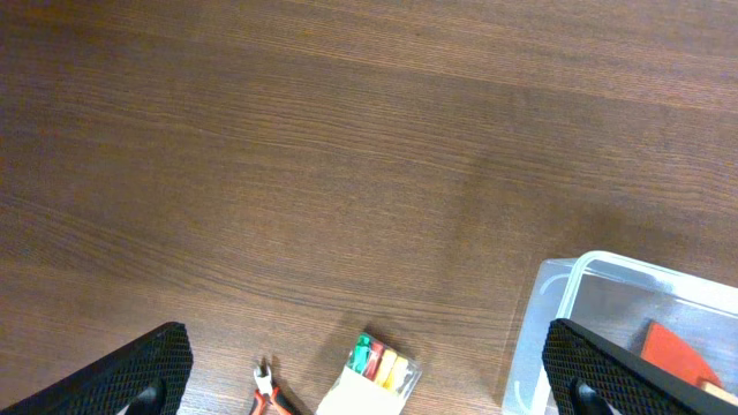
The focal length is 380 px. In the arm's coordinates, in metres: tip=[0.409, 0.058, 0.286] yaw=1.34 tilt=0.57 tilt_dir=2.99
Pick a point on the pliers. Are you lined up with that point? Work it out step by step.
Pliers: at (268, 393)
Going straight down, the gripper lands at: (383, 274)
Offset right in the picture ≈ -0.115 m
Offset up in the picture ≈ -0.119 m
Picture right, in the arm's axes = (cos(yaw), sin(yaw)) = (cos(1.34), sin(1.34)) = (0.229, 0.973)
Picture up, in the arm's axes = (-sin(yaw), cos(yaw)) = (-0.973, 0.229)
Move = offset right × picture right + offset up × picture up = -0.115 × (0.229, 0.973) + (-0.119) × (-0.973, 0.229) = (0.089, -0.139) m
Target = tip + move = (0.409, 0.058) + (0.089, -0.139) = (0.498, -0.081) m
Distance to move = √(0.089² + (-0.139)²) = 0.165 m
Lined up (within 0.02 m)? 0.165 ≥ 0.02, so no
